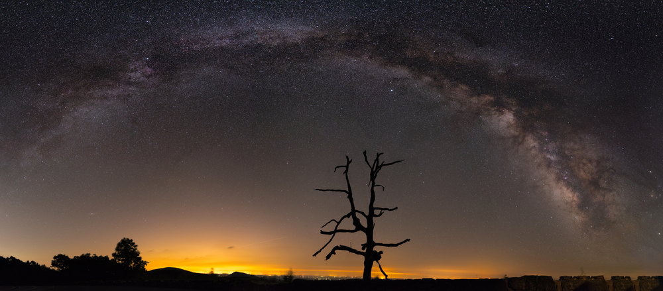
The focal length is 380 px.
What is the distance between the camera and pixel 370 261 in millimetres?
15047

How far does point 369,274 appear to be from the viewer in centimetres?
1523

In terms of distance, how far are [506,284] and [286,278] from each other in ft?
73.4

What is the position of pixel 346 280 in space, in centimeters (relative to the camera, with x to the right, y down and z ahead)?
(43, 392, 1102)

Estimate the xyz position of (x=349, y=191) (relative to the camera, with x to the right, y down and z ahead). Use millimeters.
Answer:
(798, 2003, 16625)

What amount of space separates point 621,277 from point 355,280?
6.89 m

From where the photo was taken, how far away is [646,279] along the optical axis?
9.90m

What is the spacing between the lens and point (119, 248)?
2312 inches

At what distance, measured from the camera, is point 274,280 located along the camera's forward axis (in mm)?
28562

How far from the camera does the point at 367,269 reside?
15070mm

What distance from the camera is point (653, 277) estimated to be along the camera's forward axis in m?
9.96

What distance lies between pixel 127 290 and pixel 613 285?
2562 cm

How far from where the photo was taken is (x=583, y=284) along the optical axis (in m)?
9.38

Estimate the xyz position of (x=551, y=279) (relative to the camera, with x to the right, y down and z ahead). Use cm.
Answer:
(538, 328, 929)

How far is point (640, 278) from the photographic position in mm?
10008
